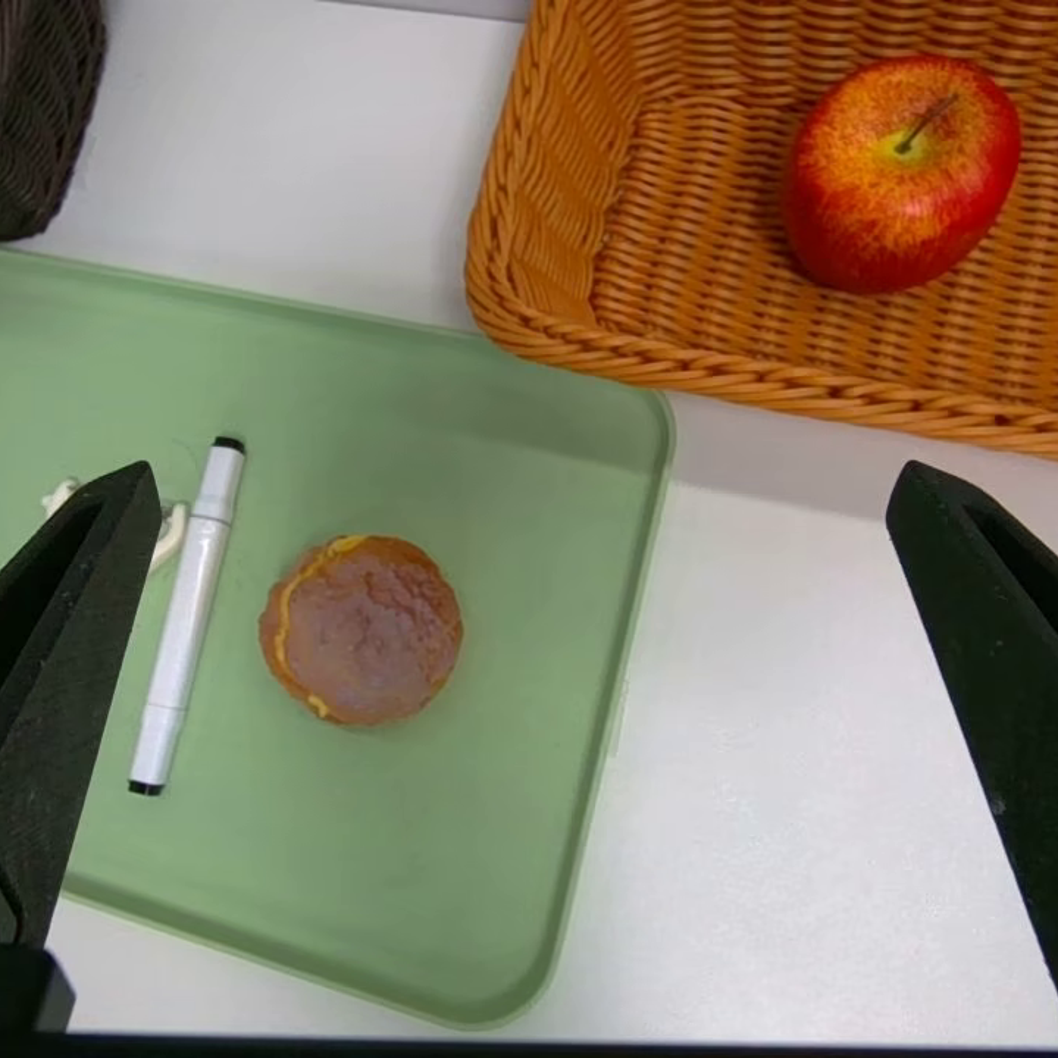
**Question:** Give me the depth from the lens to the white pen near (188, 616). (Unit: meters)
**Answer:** 0.402 m

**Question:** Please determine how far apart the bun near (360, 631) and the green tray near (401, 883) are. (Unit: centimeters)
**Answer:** 10.9 cm

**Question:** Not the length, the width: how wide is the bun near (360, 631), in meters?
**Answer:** 0.072 m

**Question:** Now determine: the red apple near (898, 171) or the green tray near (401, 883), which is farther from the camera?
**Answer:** the green tray

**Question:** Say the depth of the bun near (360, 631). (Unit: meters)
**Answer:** 0.344 m

